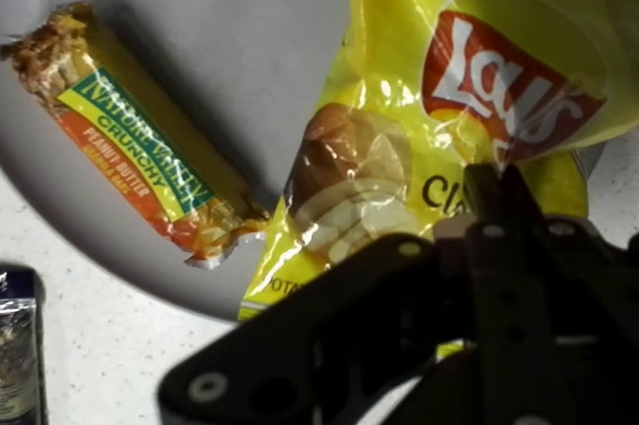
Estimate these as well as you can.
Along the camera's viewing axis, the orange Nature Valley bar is 9.3 inches out.
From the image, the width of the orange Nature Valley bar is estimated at 1.6 inches.
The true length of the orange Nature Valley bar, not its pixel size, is 4.6 inches.
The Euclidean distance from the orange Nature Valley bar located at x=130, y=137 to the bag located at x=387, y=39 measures 5.0 inches.
